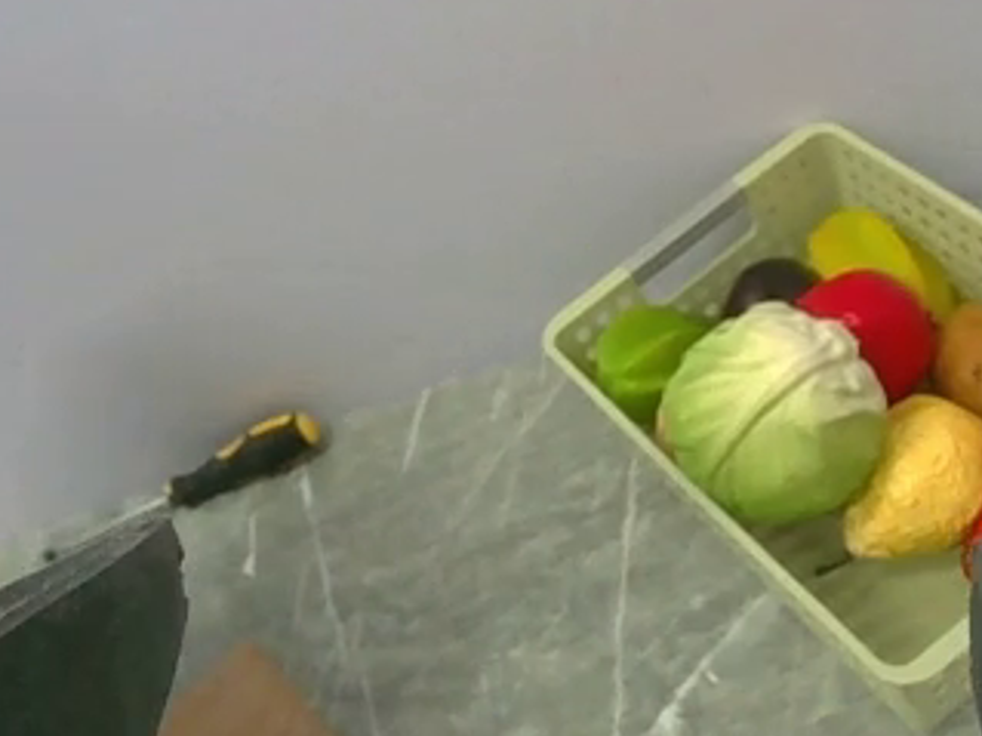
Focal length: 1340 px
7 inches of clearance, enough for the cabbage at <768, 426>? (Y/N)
Y

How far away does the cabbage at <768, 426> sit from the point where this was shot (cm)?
about 58.5 centimetres

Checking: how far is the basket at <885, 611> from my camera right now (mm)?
about 652 millimetres

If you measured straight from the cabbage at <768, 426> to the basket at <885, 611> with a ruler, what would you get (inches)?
about 5.1 inches

